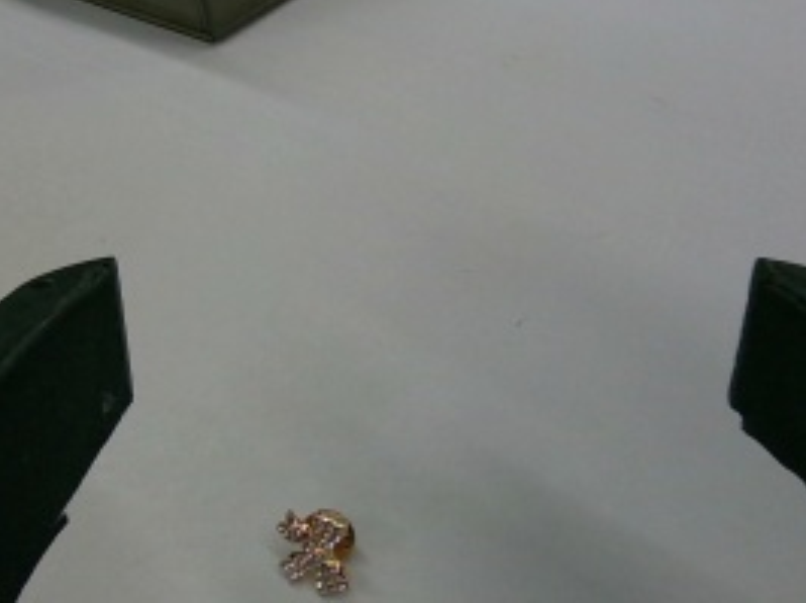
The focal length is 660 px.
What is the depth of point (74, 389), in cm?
7.5
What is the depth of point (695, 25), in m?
0.268
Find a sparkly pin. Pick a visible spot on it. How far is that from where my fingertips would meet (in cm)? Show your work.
Where the fingertips would meet: pixel (420, 277), depth ≈ 11.2 cm
Sparkly pin: pixel (316, 549), depth ≈ 12.9 cm
Ahead = object depth − fingertip depth = 12.9 − 11.2 = 1.7 cm
Right of the fingertips ≈ -1.9 cm
Down from the fingertips ≈ 5.5 cm
Straight-line distance = √(ahead² + right² + down²) = √(1.7² + (-1.9)² + 5.5²) = 6.1 cm
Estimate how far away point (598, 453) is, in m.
0.142
